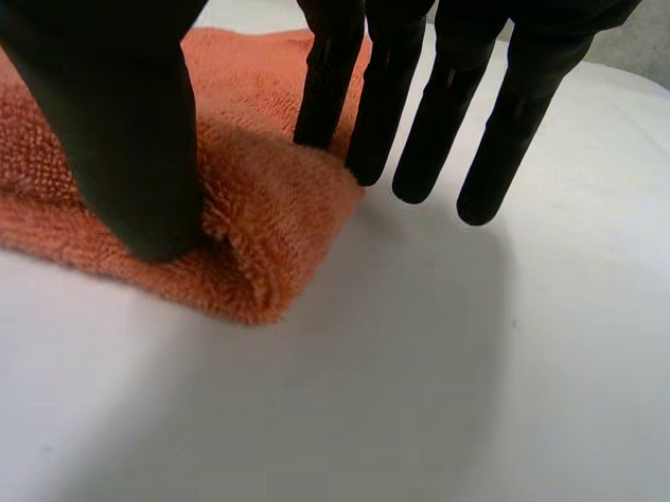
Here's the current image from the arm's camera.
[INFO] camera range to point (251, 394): 11 centimeters
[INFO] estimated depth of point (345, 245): 15 centimeters
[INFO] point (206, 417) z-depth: 10 centimeters
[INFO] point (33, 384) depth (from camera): 10 centimeters
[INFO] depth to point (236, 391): 11 centimeters
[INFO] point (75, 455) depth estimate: 9 centimeters
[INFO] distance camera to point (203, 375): 11 centimeters
